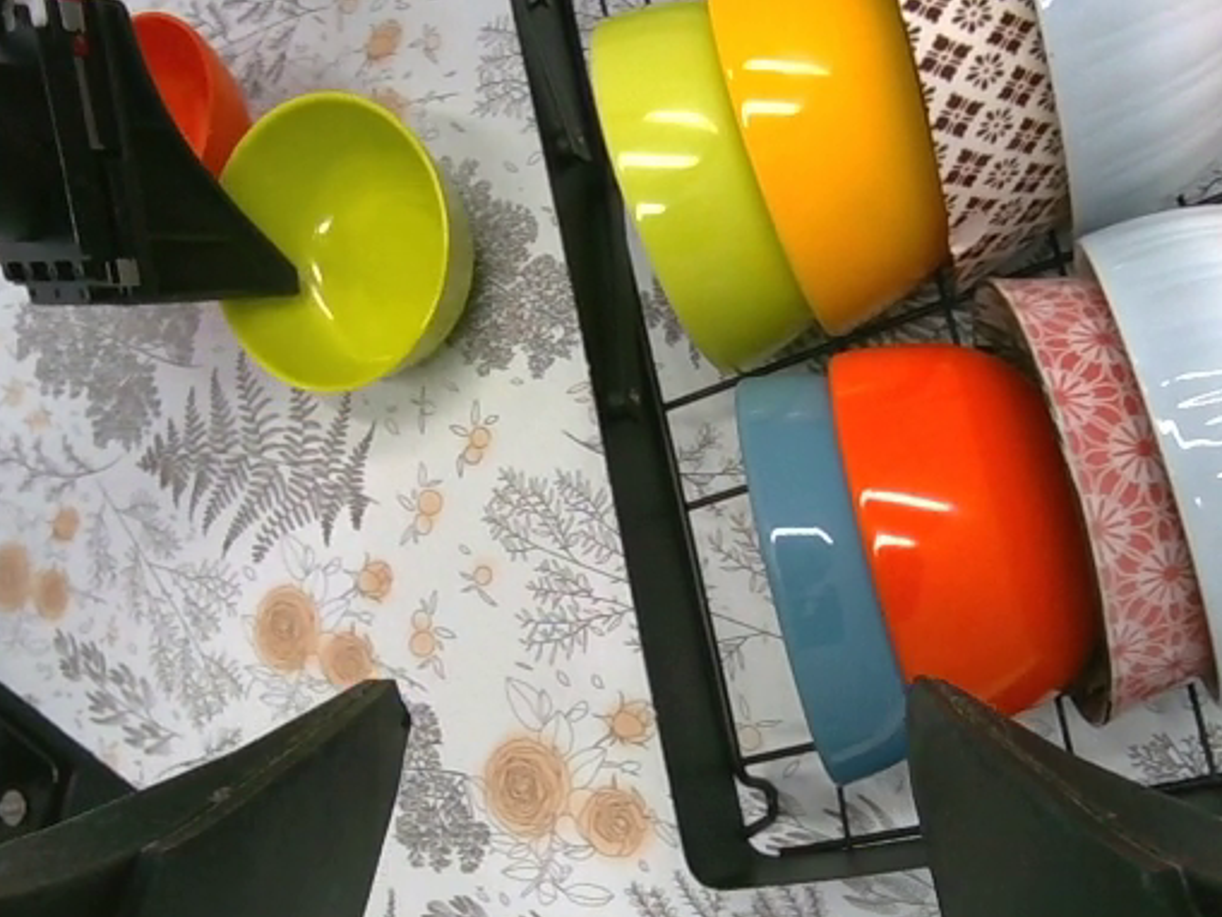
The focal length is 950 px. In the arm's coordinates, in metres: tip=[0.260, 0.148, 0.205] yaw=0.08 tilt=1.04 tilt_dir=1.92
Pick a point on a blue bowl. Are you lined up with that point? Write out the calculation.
Blue bowl: at (807, 570)
Spot straight below the gripper: (794, 694)
Gap right in the image ≈ 0.005 m
Gap up in the image ≈ 0.028 m
Image right, in the arm's axes = (cos(yaw), sin(yaw)) = (cos(0.08), sin(0.08)) = (0.997, 0.080)
Image up, in the arm's axes = (-sin(yaw), cos(yaw)) = (-0.080, 0.997)
Move = gap right × image right + gap up × image up = 0.005 × (0.997, 0.080) + 0.028 × (-0.080, 0.997) = (0.003, 0.028) m
Goal = tip + move = (0.260, 0.148) + (0.003, 0.028) = (0.263, 0.176) m
Distance to move = √(0.003² + 0.028²) = 0.028 m
Lined up (within 0.02 m)? 0.028 ≥ 0.02, so no
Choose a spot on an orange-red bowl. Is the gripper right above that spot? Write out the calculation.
Orange-red bowl: at (959, 524)
Spot straight below the gripper: (794, 694)
Gap right in the image ≈ 0.038 m
Gap up in the image ≈ 0.037 m
Image right, in the arm's axes = (cos(yaw), sin(yaw)) = (cos(0.08), sin(0.08)) = (0.997, 0.080)
Image up, in the arm's axes = (-sin(yaw), cos(yaw)) = (-0.080, 0.997)
Move = gap right × image right + gap up × image up = 0.038 × (0.997, 0.080) + 0.037 × (-0.080, 0.997) = (0.035, 0.040) m
Goal = tip + move = (0.260, 0.148) + (0.035, 0.040) = (0.295, 0.188) m
Distance to move = √(0.035² + 0.040²) = 0.053 m
Lined up (within 0.02 m)? 0.053 ≥ 0.02, so no
